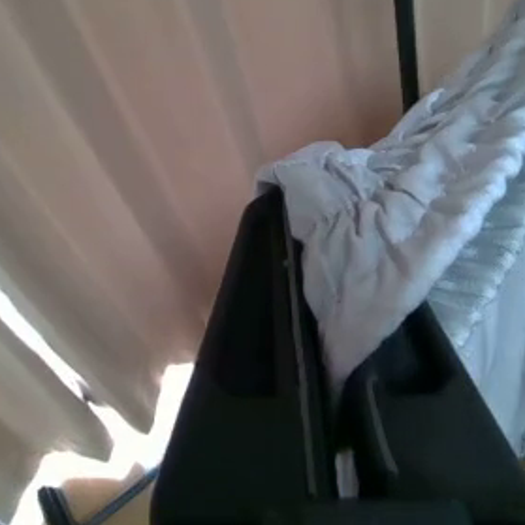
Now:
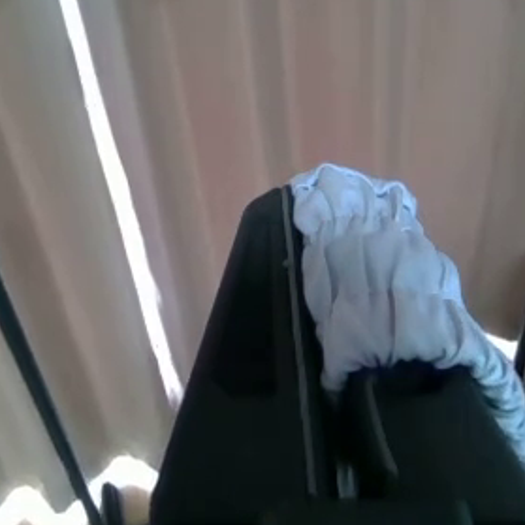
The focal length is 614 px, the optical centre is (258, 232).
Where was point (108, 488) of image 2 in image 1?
[44, 492]
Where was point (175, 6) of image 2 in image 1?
out of view
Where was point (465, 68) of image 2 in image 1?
out of view
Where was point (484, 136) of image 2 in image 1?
[317, 2]
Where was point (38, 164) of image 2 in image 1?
out of view
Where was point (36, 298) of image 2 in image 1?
out of view
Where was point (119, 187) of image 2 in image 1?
out of view
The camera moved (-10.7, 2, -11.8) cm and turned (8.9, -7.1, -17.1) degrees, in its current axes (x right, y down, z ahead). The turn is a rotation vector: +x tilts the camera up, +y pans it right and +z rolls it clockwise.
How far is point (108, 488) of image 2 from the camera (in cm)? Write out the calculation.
In image 1: (44, 492)
Lens distortion: small
Corrected for the turn = (44, 492) rotated by (-8.9, 7.1, 17.1) degrees = (31, 529)
Parallax in x = 31 - 108 = -77 px
Pixels from centre = 31 - 258 = -227 px
Depth = (focal length × move right - pixels from centre × move ahead) / parallax = (614 × (-10.7) - (-227) × (-11.8)) / (-77) = (-6569.8 - 2678.6) / (-77) = -9248.4 / (-77) = 120.1 cm
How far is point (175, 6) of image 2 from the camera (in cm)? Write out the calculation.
In image 1: out of view, so can't triangulate
Depth by eye ≈ 75.5 cm
